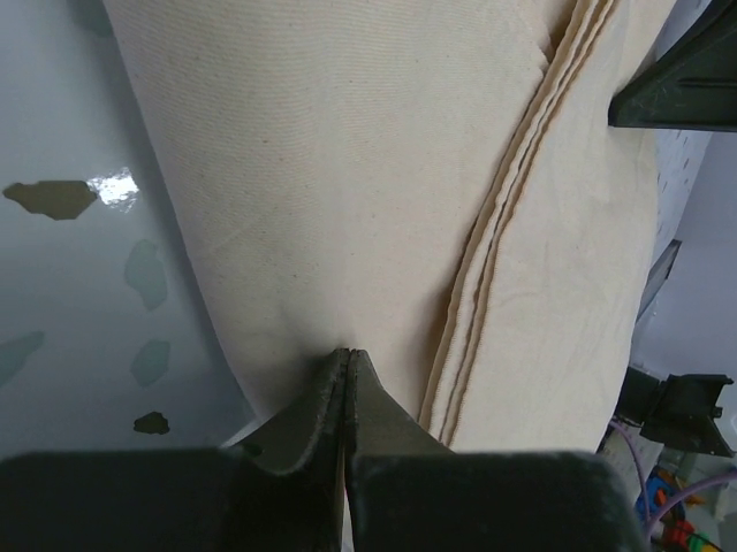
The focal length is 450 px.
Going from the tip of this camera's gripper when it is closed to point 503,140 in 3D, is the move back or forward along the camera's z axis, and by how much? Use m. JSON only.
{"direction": "forward", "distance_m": 0.030}

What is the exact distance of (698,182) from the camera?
2.107 feet

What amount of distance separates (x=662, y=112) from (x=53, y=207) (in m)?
0.284

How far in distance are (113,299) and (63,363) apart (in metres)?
0.016

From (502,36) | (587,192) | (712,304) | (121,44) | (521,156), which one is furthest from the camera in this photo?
(712,304)

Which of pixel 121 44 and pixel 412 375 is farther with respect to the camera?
pixel 412 375

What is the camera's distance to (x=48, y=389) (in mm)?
88

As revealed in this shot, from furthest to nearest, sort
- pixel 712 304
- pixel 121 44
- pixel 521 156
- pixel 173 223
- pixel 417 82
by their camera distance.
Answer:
pixel 712 304, pixel 521 156, pixel 417 82, pixel 173 223, pixel 121 44

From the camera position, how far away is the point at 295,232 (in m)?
0.107

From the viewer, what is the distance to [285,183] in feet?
0.327

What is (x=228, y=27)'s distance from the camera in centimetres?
7.7

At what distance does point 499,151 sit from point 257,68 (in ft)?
0.389

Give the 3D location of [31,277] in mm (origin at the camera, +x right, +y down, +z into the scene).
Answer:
(-61, 0, 79)

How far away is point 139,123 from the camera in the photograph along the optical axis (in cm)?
8.3

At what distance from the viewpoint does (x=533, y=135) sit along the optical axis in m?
0.184

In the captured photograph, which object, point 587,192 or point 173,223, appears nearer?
point 173,223

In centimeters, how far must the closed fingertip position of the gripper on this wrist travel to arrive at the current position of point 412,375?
4.7

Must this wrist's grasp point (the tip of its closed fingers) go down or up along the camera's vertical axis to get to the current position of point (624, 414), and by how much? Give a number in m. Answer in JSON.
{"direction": "down", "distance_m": 0.145}

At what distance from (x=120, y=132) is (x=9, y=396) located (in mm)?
54

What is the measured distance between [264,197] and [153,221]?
2.3 cm

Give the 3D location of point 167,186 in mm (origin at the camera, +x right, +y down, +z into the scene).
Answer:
(-42, -19, 90)

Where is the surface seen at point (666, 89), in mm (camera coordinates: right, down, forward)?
(157, -103, 240)

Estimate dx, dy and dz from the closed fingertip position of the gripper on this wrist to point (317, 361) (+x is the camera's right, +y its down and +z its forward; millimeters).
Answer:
(-9, 0, -17)

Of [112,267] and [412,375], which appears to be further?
[412,375]

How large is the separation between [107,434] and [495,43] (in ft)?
0.529

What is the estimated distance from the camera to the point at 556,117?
0.624 ft

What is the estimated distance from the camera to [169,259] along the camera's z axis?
0.097m
